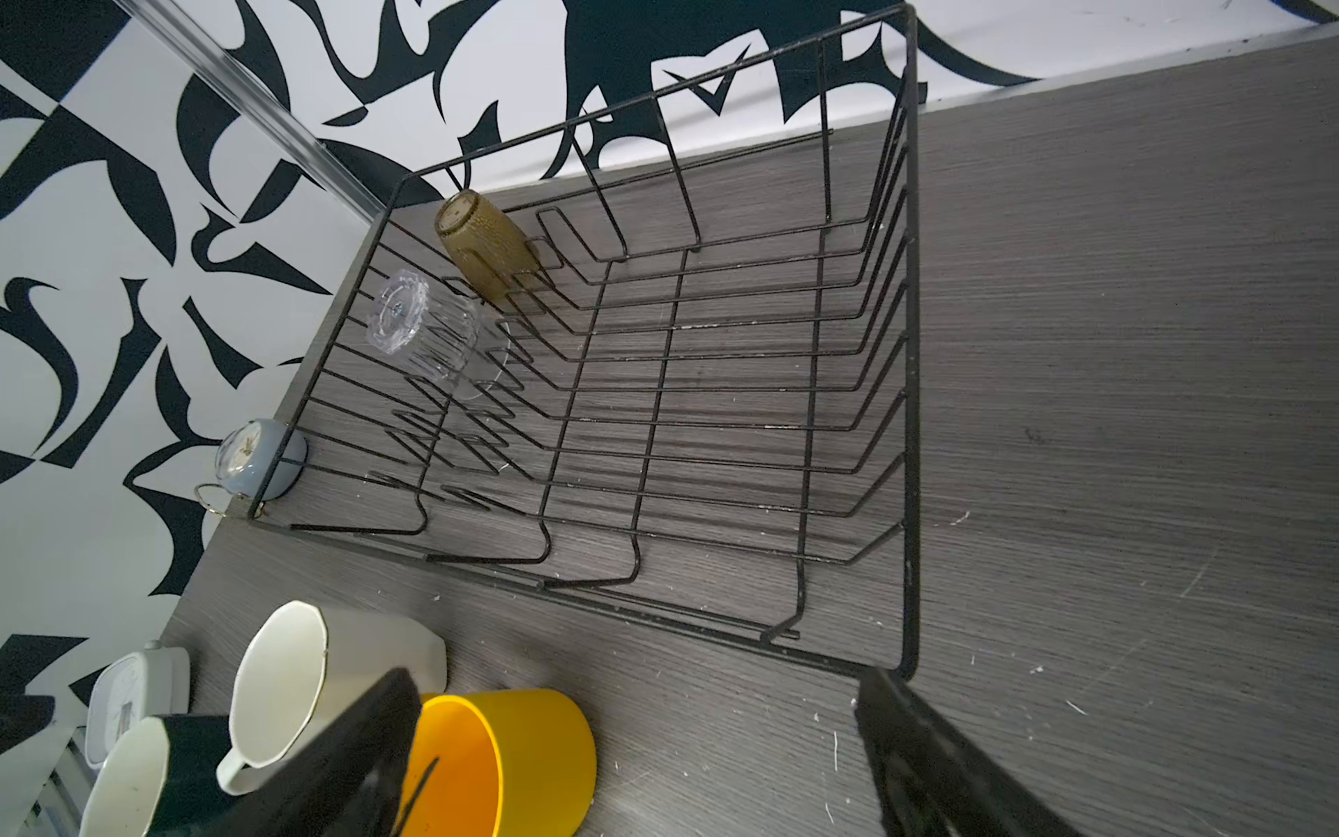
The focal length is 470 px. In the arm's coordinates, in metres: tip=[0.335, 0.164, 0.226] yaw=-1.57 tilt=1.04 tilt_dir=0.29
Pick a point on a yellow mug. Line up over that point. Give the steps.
Yellow mug: pixel (504, 748)
Where the gripper would land: (803, 693)
Gap right in the picture ≈ -0.129 m
Gap up in the picture ≈ -0.020 m
Picture right, in the arm's axes = (cos(yaw), sin(yaw)) = (cos(-1.57), sin(-1.57)) = (0.001, -1.000)
Picture up, in the arm's axes = (-sin(yaw), cos(yaw)) = (1.000, 0.001)
Move = gap right × picture right + gap up × picture up = -0.129 × (0.001, -1.000) + (-0.020) × (1.000, 0.001) = (-0.020, 0.129) m
Target = tip + move = (0.335, 0.164) + (-0.020, 0.129) = (0.315, 0.293) m
Length of the move = √((-0.020)² + 0.129²) = 0.131 m
Lined up to begin with (within 0.02 m)? 0.131 ≥ 0.02, so no
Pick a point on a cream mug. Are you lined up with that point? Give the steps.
Cream mug: pixel (332, 664)
Where the gripper would land: (803, 693)
Gap right in the picture ≈ -0.250 m
Gap up in the picture ≈ 0.017 m
Picture right, in the arm's axes = (cos(yaw), sin(yaw)) = (cos(-1.57), sin(-1.57)) = (0.001, -1.000)
Picture up, in the arm's axes = (-sin(yaw), cos(yaw)) = (1.000, 0.001)
Move = gap right × picture right + gap up × picture up = -0.250 × (0.001, -1.000) + 0.017 × (1.000, 0.001) = (0.017, 0.250) m
Target = tip + move = (0.335, 0.164) + (0.017, 0.250) = (0.352, 0.414) m
Length of the move = √(0.017² + 0.250²) = 0.251 m
Lined up (within 0.02 m)? 0.251 ≥ 0.02, so no
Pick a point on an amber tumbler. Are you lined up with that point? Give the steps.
Amber tumbler: pixel (481, 236)
Where the gripper would land: (803, 693)
Gap right in the picture ≈ -0.205 m
Gap up in the picture ≈ 0.341 m
Picture right, in the arm's axes = (cos(yaw), sin(yaw)) = (cos(-1.57), sin(-1.57)) = (0.001, -1.000)
Picture up, in the arm's axes = (-sin(yaw), cos(yaw)) = (1.000, 0.001)
Move = gap right × picture right + gap up × picture up = -0.205 × (0.001, -1.000) + 0.341 × (1.000, 0.001) = (0.341, 0.205) m
Target = tip + move = (0.335, 0.164) + (0.341, 0.205) = (0.676, 0.369) m
Length of the move = √(0.341² + 0.205²) = 0.398 m
Lined up (within 0.02 m)? 0.398 ≥ 0.02, so no
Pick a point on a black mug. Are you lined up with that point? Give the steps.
Black mug: pixel (178, 759)
Where the gripper would land: (803, 693)
Gap right in the picture ≈ -0.382 m
Gap up in the picture ≈ -0.032 m
Picture right, in the arm's axes = (cos(yaw), sin(yaw)) = (cos(-1.57), sin(-1.57)) = (0.001, -1.000)
Picture up, in the arm's axes = (-sin(yaw), cos(yaw)) = (1.000, 0.001)
Move = gap right × picture right + gap up × picture up = -0.382 × (0.001, -1.000) + (-0.032) × (1.000, 0.001) = (-0.032, 0.382) m
Target = tip + move = (0.335, 0.164) + (-0.032, 0.382) = (0.303, 0.546) m
Length of the move = √((-0.032)² + 0.382²) = 0.383 m
Lined up (within 0.02 m)? 0.383 ≥ 0.02, so no
